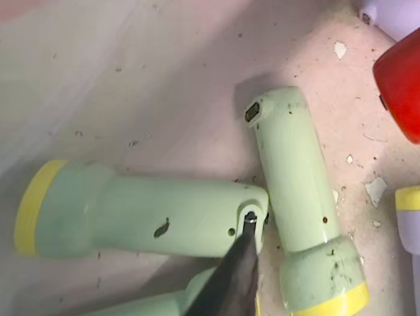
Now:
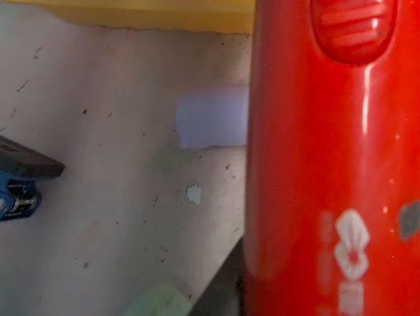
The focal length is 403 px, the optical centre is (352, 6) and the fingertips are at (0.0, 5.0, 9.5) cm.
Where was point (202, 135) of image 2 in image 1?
[380, 12]
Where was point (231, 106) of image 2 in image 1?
[408, 4]
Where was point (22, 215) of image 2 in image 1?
out of view
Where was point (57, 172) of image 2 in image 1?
out of view
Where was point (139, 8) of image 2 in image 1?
out of view
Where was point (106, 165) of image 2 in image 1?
out of view
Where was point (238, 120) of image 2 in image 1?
[408, 17]
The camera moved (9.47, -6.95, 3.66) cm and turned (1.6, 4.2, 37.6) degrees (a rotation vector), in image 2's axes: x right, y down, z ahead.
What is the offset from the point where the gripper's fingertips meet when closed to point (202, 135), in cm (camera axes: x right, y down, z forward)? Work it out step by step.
Match in image 1: (380, 12)
Lens distortion: small
Corrected for the turn = (380, 12) rotated by (-1.6, -4.2, -37.6) degrees = (354, 13)
Disparity in x = 354 - 202 = 152 px
Pixels from centre = 354 - 352 = 2 px
Depth = (focal length * move right - pixels from centre * move ahead) / disparity = (403 * 9.47 - 2 * 3.66) / 152 = (3816.41 - 7.32) / 152 = 3809.09 / 152 = 25.1 cm
Right of the camera ≈ -9.3 cm
Down from the camera ≈ 7.4 cm
Offset = (right, down, depth) - fingertips = (-9.3, 7.4, 25.1) - (0.0, 5.0, 9.5) = (-9.3, 2.4, 15.6) cm
Between the fingers? no
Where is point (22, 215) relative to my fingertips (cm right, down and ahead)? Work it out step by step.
Match in image 1: out of view, so can't triangulate
Depth by eye ≈ 24.6 cm
Right of the camera ≈ -20.2 cm
Down from the camera ≈ 11.8 cm
Offset = (right, down, depth) - fingertips = (-20.2, 11.8, 24.6) - (0.0, 5.0, 9.5) = (-20.2, 6.8, 15.1) cm
Between the fingers? no
